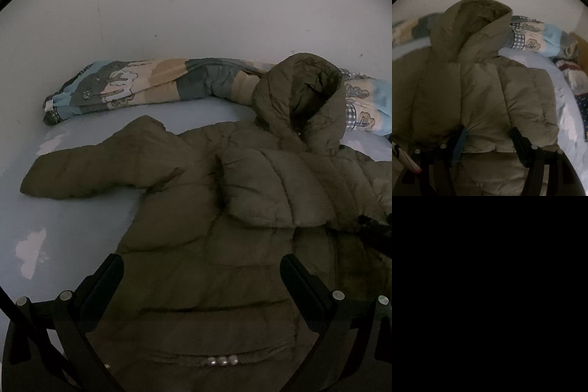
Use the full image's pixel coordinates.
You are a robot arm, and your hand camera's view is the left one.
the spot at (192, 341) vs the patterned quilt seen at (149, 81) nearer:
the spot at (192, 341)
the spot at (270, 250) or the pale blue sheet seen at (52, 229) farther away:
the pale blue sheet seen at (52, 229)
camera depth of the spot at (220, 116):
18 inches
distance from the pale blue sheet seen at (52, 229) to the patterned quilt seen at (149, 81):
20 inches
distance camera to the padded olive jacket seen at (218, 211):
8 inches
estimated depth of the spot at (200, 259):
7 inches
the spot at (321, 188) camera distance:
8 inches
